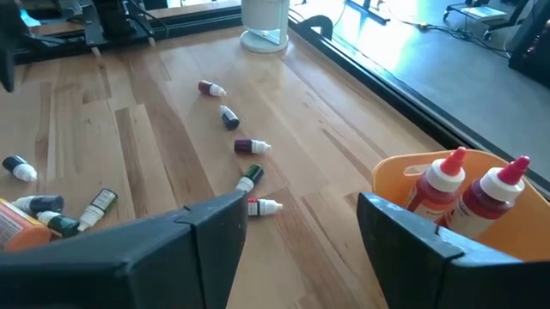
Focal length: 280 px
The point at (65, 41) sits 53.0 centimeters from the camera.
The estimated depth of the point at (19, 243) from the camera is 25.3 centimeters.
The image puts the point at (405, 66) at a depth of 224.6 centimeters.
Of the point at (461, 214) and the point at (373, 98), the one farther from the camera is the point at (373, 98).
